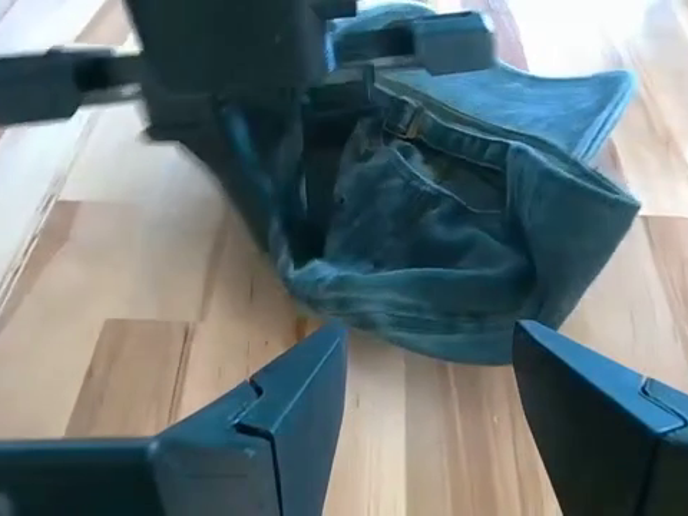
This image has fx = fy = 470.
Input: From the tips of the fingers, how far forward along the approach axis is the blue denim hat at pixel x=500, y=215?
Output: About 13.1 centimetres.
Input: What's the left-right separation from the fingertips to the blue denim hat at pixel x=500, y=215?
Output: 4.1 centimetres right.
